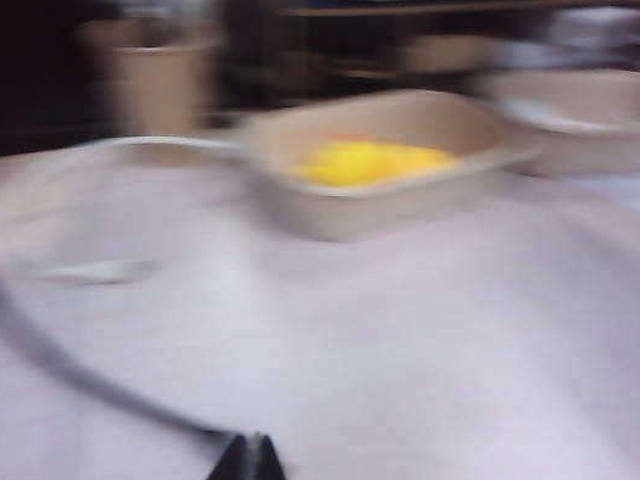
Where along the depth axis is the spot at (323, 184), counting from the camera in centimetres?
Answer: ~37.0 cm
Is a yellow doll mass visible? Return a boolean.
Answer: true
